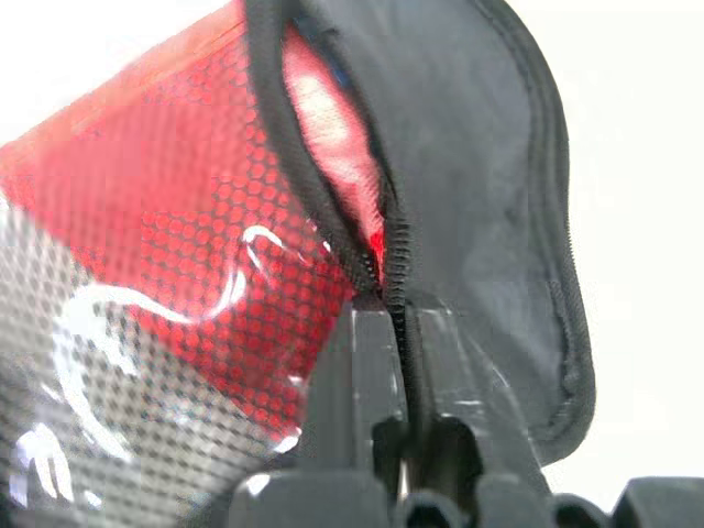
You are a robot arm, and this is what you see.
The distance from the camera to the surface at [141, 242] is 135 mm.
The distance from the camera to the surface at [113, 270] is 135 mm.
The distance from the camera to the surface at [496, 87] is 203 mm.
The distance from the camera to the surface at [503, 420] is 62 mm.
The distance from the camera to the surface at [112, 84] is 142 mm.
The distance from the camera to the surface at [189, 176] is 132 mm.
